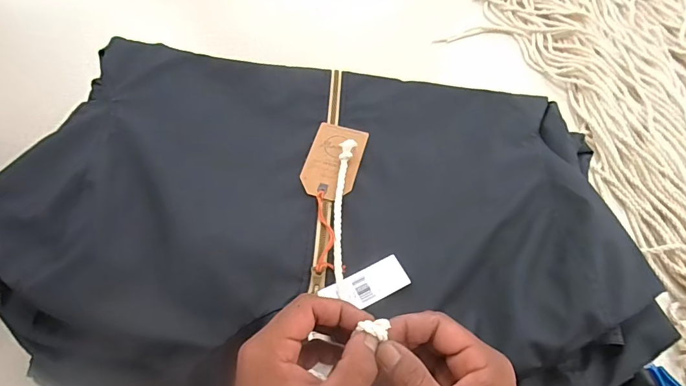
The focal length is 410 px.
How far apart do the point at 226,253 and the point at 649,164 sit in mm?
645

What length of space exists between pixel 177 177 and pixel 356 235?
190mm

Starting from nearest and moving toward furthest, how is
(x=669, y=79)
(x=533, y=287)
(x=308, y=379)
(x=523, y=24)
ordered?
(x=308, y=379)
(x=533, y=287)
(x=669, y=79)
(x=523, y=24)

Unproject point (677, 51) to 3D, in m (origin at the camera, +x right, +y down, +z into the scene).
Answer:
(0.604, -0.256, 0.735)

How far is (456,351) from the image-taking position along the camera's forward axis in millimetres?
261

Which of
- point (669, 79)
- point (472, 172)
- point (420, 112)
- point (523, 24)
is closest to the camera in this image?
point (472, 172)

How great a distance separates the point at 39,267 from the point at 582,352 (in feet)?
1.59

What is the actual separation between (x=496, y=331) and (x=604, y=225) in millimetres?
148

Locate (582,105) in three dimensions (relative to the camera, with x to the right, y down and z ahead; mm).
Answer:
(421, -153, 713)

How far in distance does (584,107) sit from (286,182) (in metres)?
0.57

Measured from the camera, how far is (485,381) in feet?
0.80

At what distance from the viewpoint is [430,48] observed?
2.683 feet

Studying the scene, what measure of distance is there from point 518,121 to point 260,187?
316 millimetres

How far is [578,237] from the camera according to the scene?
0.38m

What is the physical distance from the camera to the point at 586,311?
338 mm

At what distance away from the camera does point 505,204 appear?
42.5 centimetres

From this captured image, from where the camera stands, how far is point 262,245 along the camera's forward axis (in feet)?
1.29

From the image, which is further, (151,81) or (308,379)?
(151,81)

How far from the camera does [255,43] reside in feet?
3.07

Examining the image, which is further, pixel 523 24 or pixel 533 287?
pixel 523 24

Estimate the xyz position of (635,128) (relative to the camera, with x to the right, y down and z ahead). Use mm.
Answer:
(480, -105, 666)

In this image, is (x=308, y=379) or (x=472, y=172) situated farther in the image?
(x=472, y=172)

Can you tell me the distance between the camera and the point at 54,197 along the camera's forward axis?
37.8 cm
